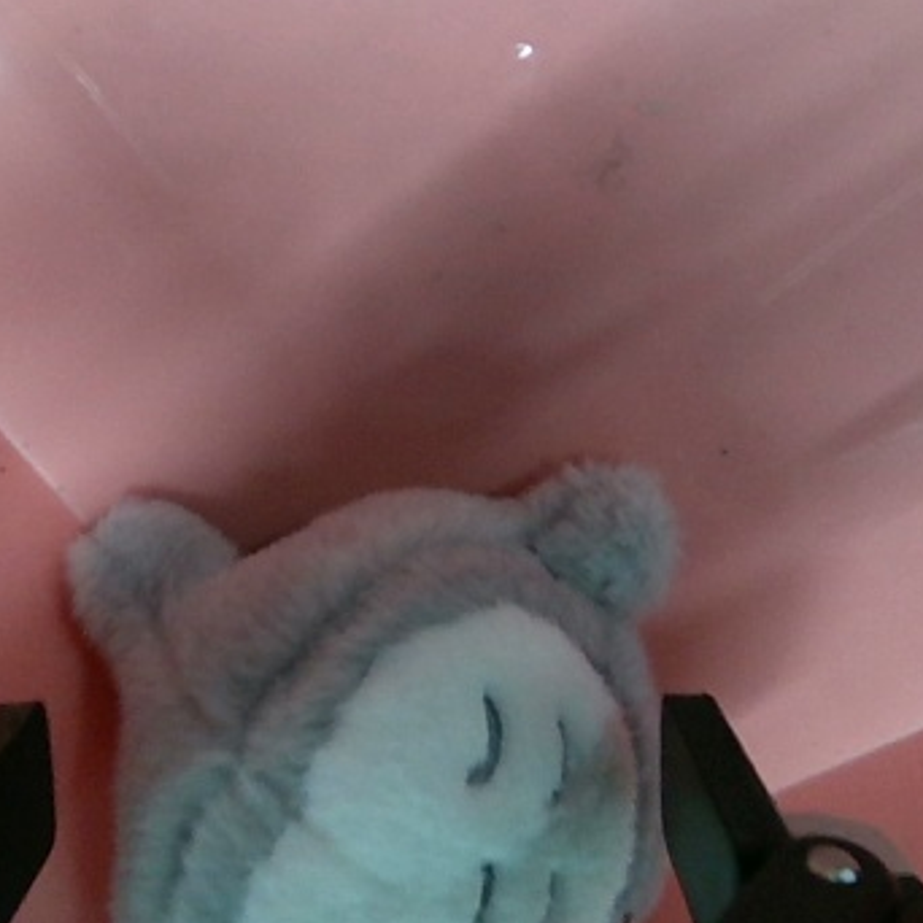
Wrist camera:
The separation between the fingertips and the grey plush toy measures 1.1 inches.
